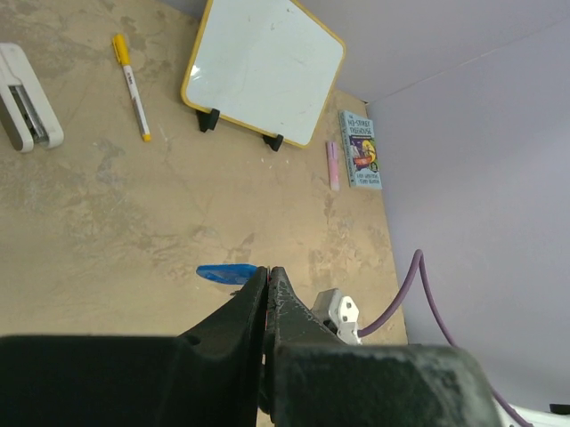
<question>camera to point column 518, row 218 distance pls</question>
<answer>83.0 cm.</answer>
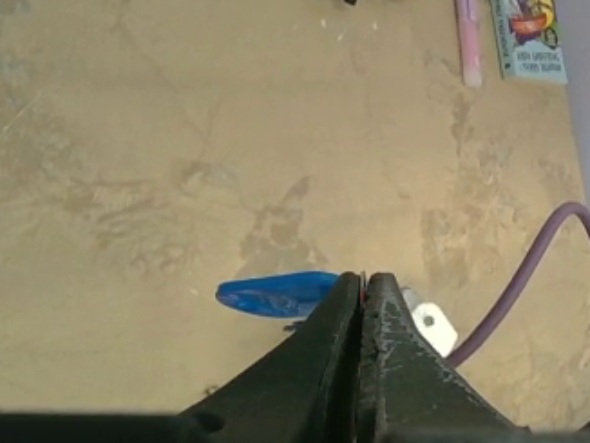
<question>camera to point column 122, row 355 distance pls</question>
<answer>44.4 cm.</answer>
